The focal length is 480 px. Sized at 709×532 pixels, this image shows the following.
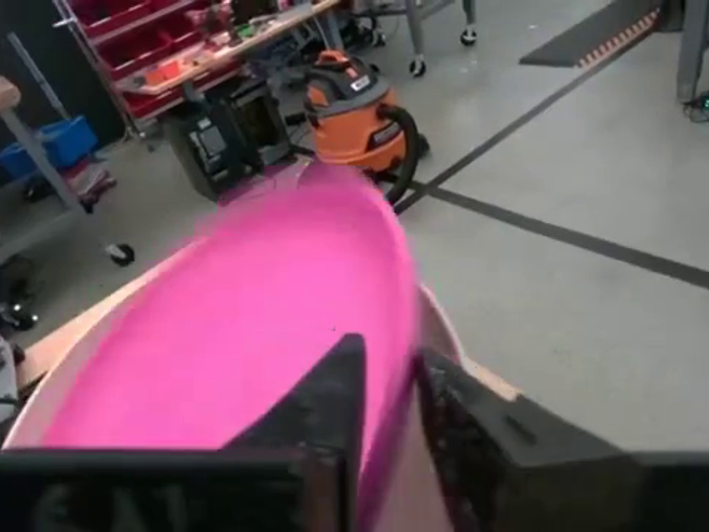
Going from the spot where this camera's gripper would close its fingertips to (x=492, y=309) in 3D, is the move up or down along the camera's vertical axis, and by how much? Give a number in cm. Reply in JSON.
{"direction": "down", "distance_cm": 11.9}

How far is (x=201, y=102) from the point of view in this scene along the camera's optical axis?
8.580ft

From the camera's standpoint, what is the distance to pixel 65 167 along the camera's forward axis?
3117mm

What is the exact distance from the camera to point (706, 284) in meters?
1.378

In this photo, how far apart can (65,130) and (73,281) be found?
1.238 m

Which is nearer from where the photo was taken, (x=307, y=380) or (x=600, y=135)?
(x=307, y=380)

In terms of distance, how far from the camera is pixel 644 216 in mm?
1649

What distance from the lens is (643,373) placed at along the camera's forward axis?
4.017 feet

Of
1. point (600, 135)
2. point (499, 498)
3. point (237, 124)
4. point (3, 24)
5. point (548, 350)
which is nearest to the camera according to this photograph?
point (499, 498)

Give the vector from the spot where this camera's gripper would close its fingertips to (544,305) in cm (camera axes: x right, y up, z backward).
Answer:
(57.3, -10.1, -137.3)

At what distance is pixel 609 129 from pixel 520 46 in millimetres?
1334

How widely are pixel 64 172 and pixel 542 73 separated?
121.42 inches

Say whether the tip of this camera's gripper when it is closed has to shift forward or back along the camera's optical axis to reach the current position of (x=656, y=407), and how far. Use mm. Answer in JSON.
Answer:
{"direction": "forward", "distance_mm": 1037}

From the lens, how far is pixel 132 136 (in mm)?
4057

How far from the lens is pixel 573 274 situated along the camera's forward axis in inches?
60.77

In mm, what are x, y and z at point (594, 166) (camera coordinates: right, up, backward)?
(962, 400, -1951)

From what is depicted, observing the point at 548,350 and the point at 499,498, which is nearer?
the point at 499,498

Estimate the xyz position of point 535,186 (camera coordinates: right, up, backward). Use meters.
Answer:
(0.730, 0.319, -1.961)

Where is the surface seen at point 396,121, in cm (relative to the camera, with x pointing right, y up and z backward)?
(18.7, 64.4, -215.2)

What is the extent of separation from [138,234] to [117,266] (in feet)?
0.941

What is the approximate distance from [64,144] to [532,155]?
289.3cm

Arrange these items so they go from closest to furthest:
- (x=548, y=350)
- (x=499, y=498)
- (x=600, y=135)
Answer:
(x=499, y=498) → (x=548, y=350) → (x=600, y=135)

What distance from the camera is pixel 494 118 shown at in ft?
8.235

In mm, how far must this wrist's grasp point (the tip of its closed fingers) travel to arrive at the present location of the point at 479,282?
1582

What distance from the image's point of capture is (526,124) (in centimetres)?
235.5

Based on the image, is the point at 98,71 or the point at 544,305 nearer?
the point at 544,305

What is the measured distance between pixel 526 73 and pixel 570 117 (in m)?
0.666
